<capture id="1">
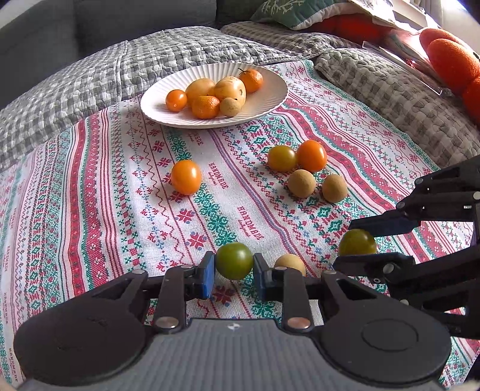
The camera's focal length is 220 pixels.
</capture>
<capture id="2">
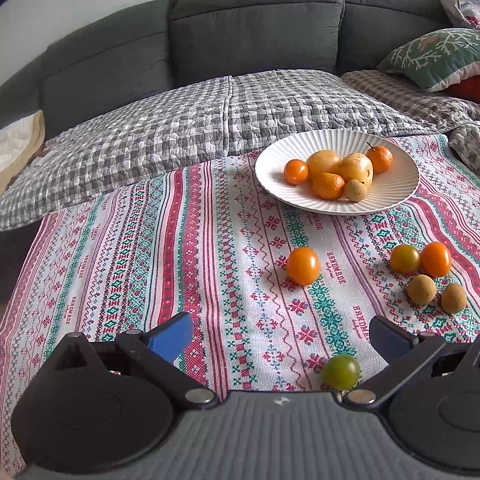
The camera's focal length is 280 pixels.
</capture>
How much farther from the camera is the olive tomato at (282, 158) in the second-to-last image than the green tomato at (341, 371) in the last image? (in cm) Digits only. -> 4.4
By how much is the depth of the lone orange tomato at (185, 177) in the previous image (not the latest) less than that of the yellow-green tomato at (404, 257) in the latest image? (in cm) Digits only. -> 3.8
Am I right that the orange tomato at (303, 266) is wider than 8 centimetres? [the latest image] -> no
